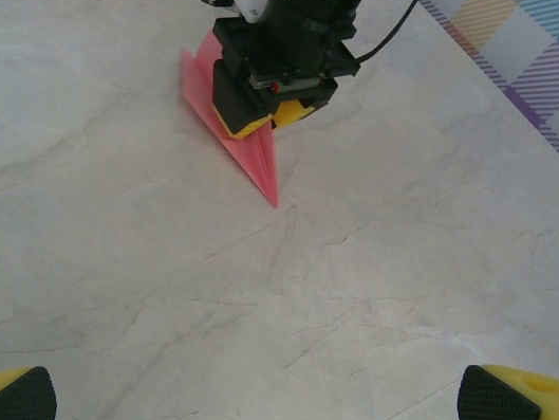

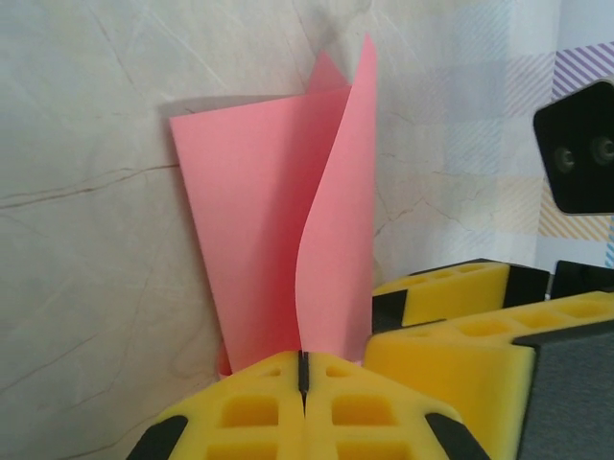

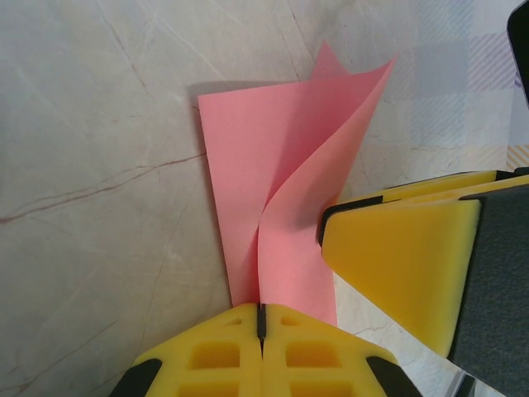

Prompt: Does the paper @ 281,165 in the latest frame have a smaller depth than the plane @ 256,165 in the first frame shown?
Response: Yes.

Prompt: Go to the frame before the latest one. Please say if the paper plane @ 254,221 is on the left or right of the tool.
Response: left

